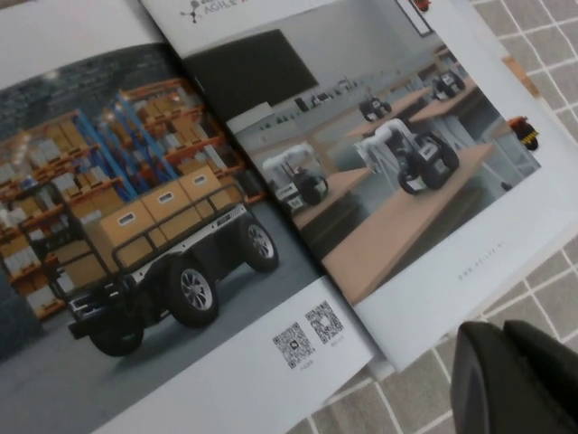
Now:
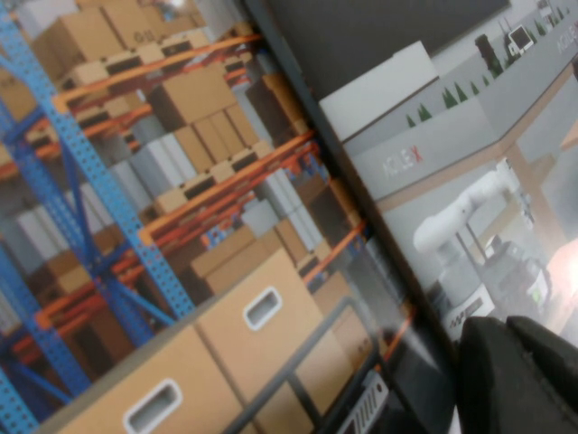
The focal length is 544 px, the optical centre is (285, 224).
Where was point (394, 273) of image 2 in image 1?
[251, 176]
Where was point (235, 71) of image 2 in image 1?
[195, 117]
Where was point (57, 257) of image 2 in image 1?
[142, 161]
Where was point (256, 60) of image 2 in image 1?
[205, 114]
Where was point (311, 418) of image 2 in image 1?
[213, 209]
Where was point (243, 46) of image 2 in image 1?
[199, 110]
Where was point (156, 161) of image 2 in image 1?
[168, 140]
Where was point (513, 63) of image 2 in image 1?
[316, 106]
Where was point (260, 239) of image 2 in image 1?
[200, 162]
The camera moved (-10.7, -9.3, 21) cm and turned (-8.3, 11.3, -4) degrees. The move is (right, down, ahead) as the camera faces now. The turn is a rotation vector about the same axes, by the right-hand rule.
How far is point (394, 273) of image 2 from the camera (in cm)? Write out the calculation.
In image 1: (251, 176)
Lens distortion: small
Without the rotation = (251, 176) rotated by (8.3, -11.3, 4) degrees = (145, 86)
Disparity in x = 145 - 394 = -249 px
Pixels from centre = 145 - 285 = -140 px
Depth = (focal length * move right - pixels from centre * move ahead) / disparity = (544 * (-10.7) - (-140) * 21) / (-249) = (-5820.8 - (-2940)) / (-249) = -2880.8 / (-249) = 11.6 cm
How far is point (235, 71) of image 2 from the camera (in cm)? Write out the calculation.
In image 1: (195, 117)
Lens distortion: small
Without the rotation = (195, 117) rotated by (8.3, -11.3, 4) degrees = (84, 13)
Disparity in x = 84 - 235 = -151 px
Pixels from centre = 84 - 285 = -201 px
Depth = (focal length * move right - pixels from centre * move ahead) / disparity = (544 * (-10.7) - (-201) * 21) / (-151) = (-5820.8 - (-4221)) / (-151) = -1599.8 / (-151) = 10.6 cm
